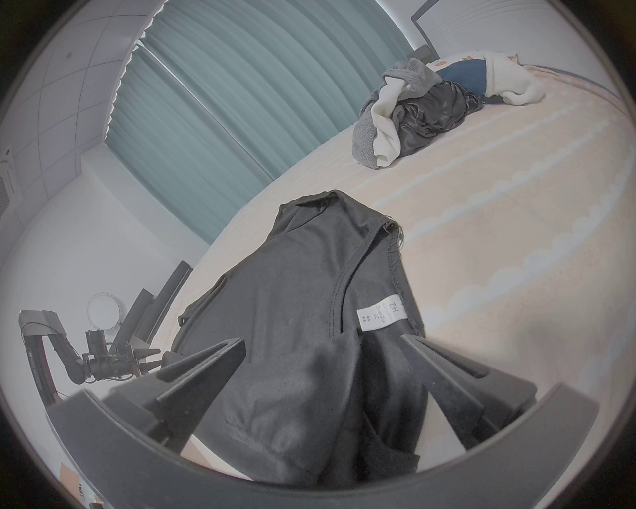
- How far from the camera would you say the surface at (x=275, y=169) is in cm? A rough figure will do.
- 157 centimetres.
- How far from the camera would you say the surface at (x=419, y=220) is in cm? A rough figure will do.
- 15 centimetres.
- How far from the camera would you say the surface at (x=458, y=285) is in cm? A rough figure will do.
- 9 centimetres.
